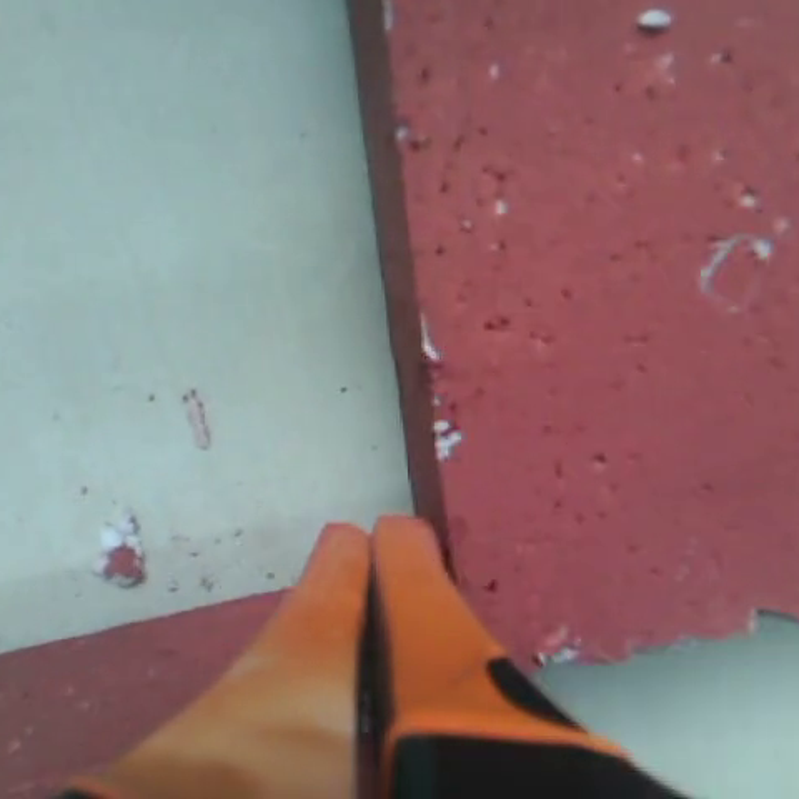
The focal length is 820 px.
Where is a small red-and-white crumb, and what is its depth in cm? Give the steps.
Pixel: (120, 565)
Endpoints: (115, 523), (121, 586)
Apparent size = √((121 - 115)² + (586 - 523)²) = 63 px
Real size ≈ 1.3 cm
Depth = focal length × real size / apparent size = 820 × 1.3 / 63 = 16.9 cm
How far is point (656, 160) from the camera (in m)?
0.112
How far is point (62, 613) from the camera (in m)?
0.165
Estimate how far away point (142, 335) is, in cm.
15.7
